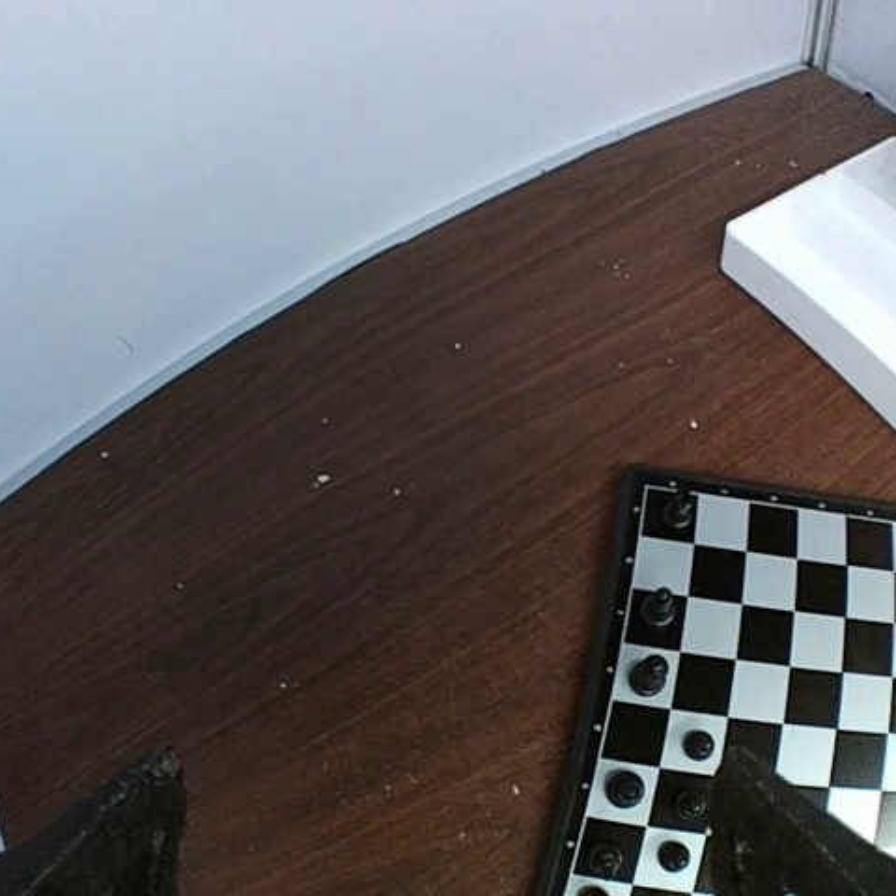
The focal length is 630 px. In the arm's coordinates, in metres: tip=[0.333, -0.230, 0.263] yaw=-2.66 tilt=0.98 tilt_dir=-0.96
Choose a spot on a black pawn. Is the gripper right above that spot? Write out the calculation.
Black pawn: pixel (646, 676)
Where the gripper would land: (538, 802)
Gap right in the picture ≈ 0.060 m
Gap up in the picture ≈ 0.060 m
Picture right, in the arm's axes = (cos(yaw), sin(yaw)) = (cos(-2.66), sin(-2.66)) = (-0.886, -0.463)
Picture up, in the arm's axes = (-sin(yaw), cos(yaw)) = (0.463, -0.886)
Move = gap right × picture right + gap up × picture up = 0.060 × (-0.886, -0.463) + 0.060 × (0.463, -0.886) = (-0.025, -0.081) m
New position = tip + move = (0.333, -0.230) + (-0.025, -0.081) = (0.308, -0.311) m
Distance to move = √((-0.025)² + (-0.081)²) = 0.085 m
Lined up (within 0.02 m)? 0.085 ≥ 0.02, so no
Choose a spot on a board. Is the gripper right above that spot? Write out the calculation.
Board: pixel (805, 644)
Where the gripper would land: (538, 802)
Gap right in the picture ≈ 0.152 m
Gap up in the picture ≈ 0.067 m
Picture right, in the arm's axes = (cos(yaw), sin(yaw)) = (cos(-2.66), sin(-2.66)) = (-0.886, -0.463)
Picture up, in the arm's axes = (-sin(yaw), cos(yaw)) = (0.463, -0.886)
Move = gap right × picture right + gap up × picture up = 0.152 × (-0.886, -0.463) + 0.067 × (0.463, -0.886) = (-0.104, -0.130) m
New position = tip + move = (0.333, -0.230) + (-0.104, -0.130) = (0.229, -0.360) m
Distance to move = √((-0.104)² + (-0.130)²) = 0.166 m
Lined up (within 0.02 m)? 0.166 ≥ 0.02, so no
